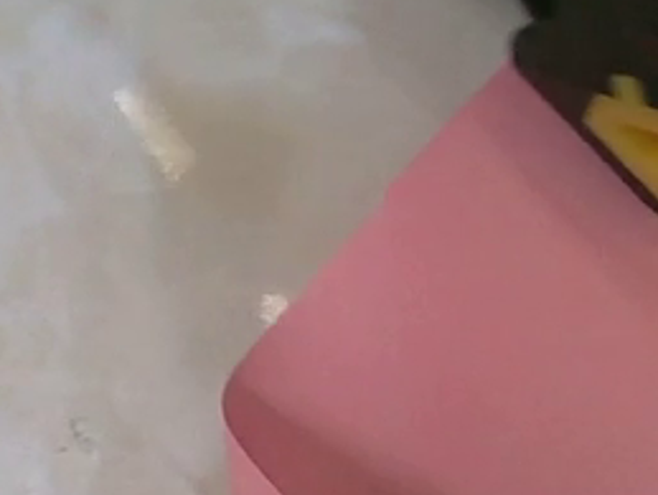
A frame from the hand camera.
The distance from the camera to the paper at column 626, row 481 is 5.1 inches.
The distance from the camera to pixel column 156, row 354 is 5.6 inches.
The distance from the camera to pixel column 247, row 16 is 6.1 inches.
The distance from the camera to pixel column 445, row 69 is 5.9 inches.
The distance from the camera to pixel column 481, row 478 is 5.2 inches.
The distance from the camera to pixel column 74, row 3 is 6.3 inches.
